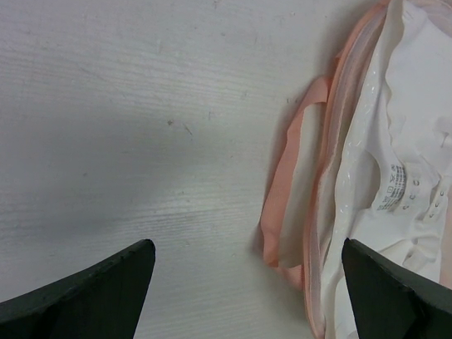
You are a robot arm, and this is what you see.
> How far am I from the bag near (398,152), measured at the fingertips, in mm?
approx 177 millimetres
